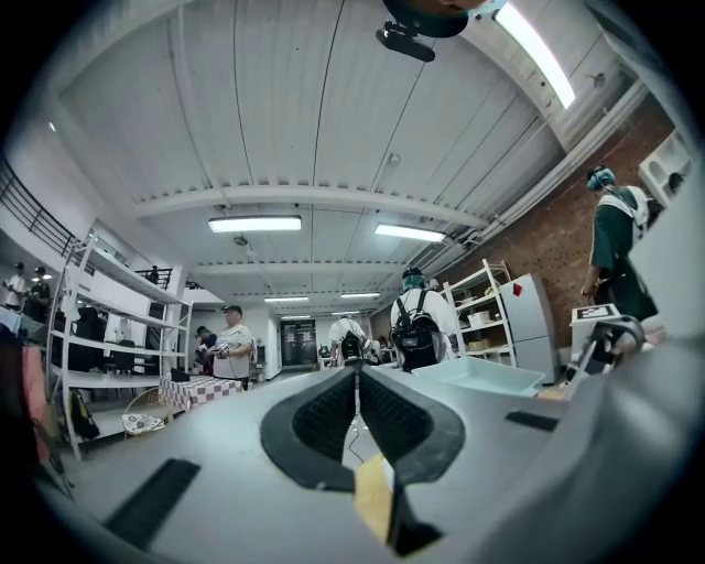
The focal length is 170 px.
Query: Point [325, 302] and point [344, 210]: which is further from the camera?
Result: Point [325, 302] is the more distant one.
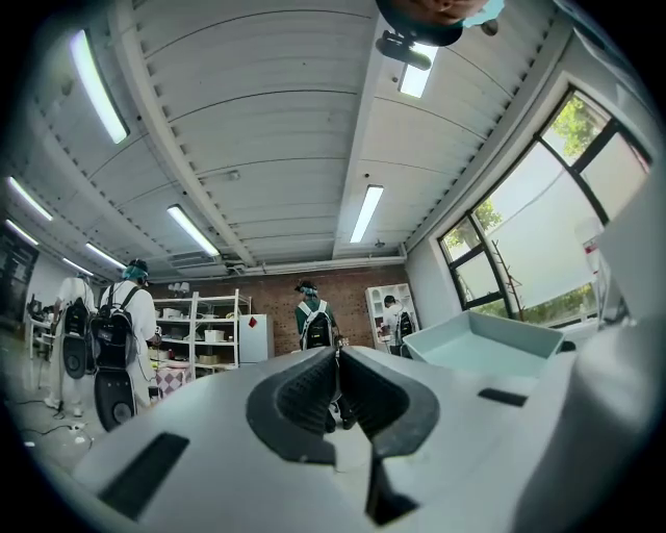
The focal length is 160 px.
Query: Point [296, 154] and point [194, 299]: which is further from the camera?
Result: Point [194, 299] is the more distant one.
